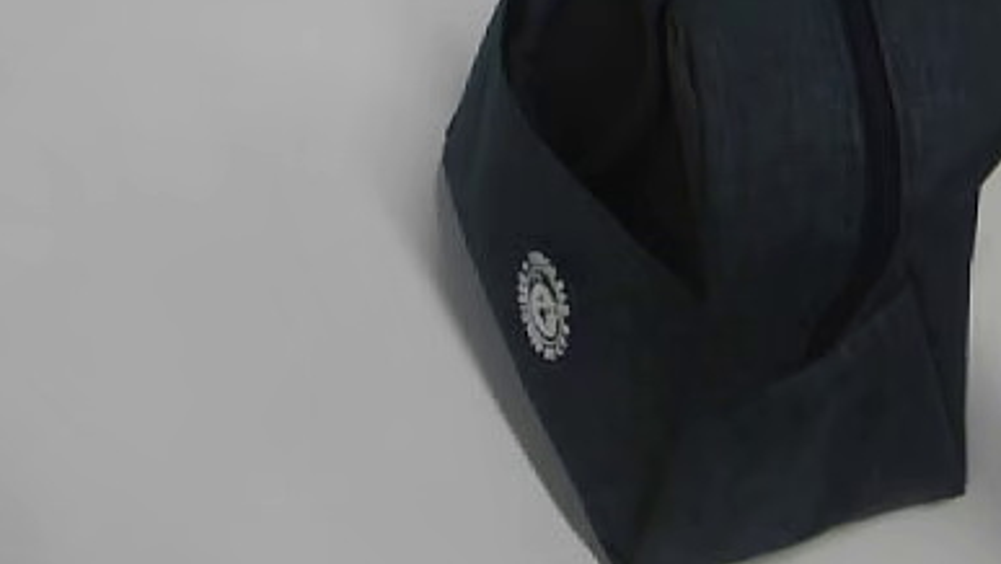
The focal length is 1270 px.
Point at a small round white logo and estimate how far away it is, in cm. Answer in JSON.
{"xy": [544, 301], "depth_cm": 38.0}
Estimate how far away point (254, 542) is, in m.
0.38
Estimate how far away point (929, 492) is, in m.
0.39
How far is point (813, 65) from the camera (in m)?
0.32
